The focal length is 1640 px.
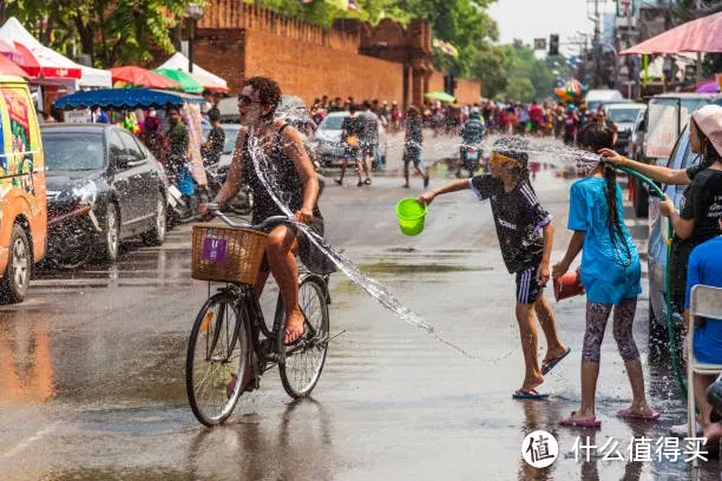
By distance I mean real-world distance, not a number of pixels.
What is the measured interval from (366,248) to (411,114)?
9980 millimetres

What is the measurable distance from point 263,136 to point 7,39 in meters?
17.3

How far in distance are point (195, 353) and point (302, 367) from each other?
150 cm

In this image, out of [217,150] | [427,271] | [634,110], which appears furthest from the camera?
[634,110]

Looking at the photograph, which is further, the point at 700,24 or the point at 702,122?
the point at 700,24

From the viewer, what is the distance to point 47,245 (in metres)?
17.9

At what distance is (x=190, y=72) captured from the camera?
128 ft

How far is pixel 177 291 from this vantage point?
15.6 meters

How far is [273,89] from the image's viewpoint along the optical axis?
9.60 m

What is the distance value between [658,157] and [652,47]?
146 inches

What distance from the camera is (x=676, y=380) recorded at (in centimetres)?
1050

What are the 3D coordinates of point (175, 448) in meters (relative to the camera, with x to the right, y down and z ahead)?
(-0.93, 1.04, 8.22)

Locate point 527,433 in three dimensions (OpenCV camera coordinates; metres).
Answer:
(0.88, 1.02, 8.68)

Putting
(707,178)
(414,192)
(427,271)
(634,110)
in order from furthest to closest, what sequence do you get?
1. (634,110)
2. (414,192)
3. (427,271)
4. (707,178)

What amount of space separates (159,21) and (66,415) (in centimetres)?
2798

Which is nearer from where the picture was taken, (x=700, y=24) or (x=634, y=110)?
(x=700, y=24)

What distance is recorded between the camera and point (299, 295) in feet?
31.7

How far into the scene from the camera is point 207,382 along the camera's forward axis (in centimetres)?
877

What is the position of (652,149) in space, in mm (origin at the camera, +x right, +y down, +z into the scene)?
(4141, -1297, 23312)

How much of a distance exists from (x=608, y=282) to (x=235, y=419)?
7.15 feet

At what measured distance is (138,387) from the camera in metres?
10.1

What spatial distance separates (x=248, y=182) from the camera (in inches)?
372

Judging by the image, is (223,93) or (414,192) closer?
(414,192)
